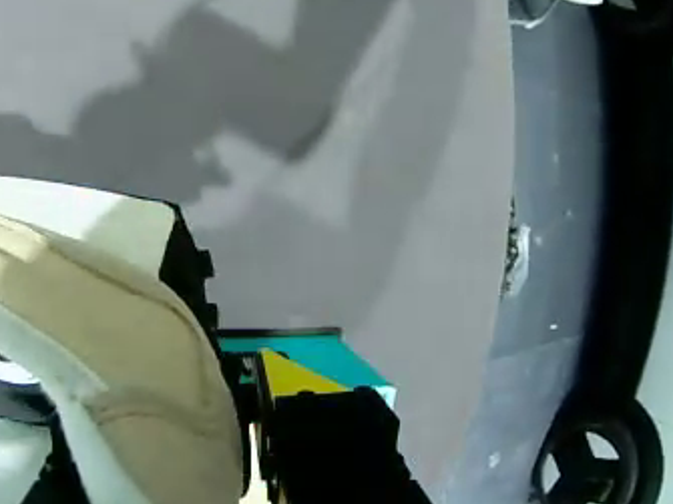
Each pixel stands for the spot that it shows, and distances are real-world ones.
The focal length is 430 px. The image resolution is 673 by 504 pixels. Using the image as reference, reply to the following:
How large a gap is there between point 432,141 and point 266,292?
280mm

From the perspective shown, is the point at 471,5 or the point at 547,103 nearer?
the point at 471,5

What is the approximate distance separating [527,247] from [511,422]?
94.3 centimetres

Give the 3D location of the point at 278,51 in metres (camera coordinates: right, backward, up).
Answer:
(-0.058, -0.425, 0.218)

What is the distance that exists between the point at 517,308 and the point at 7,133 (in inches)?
75.92

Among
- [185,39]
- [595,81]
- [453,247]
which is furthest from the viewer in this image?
[595,81]

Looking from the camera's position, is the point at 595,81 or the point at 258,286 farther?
the point at 595,81

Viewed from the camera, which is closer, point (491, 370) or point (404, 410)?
point (404, 410)

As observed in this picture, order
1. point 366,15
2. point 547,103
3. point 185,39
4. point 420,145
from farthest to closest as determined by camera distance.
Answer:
point 547,103, point 420,145, point 366,15, point 185,39

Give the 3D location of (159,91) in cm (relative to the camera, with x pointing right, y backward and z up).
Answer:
(-17.6, -38.1, 16.2)

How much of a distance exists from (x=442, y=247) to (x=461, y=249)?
3.4cm

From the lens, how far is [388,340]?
21.66 inches

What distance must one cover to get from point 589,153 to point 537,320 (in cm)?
87.2

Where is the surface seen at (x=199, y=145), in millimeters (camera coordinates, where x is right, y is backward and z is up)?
(-138, -409, 109)

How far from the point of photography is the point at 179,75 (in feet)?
1.27

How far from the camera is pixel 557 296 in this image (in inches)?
76.45

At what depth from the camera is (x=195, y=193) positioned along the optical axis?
1.367 feet

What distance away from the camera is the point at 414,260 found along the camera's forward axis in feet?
1.78

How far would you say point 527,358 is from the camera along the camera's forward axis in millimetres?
1932

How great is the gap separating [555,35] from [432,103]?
1.74 metres

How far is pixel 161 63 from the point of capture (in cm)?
37.6

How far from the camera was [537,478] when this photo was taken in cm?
224.0

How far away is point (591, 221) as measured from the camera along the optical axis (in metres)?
1.98
